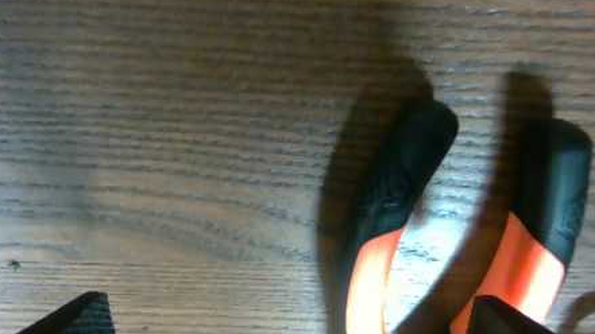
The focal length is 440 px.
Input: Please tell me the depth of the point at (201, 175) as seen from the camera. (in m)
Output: Looks like 0.108 meters.
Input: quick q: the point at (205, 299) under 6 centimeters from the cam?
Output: No
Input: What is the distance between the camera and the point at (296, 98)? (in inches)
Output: 4.0 inches from the camera.
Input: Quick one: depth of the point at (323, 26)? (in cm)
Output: 9.5 centimeters, roughly.
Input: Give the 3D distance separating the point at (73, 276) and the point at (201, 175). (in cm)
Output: roughly 4.8 centimeters
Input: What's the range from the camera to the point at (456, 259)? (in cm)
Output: The point at (456, 259) sits about 11.9 centimeters away.
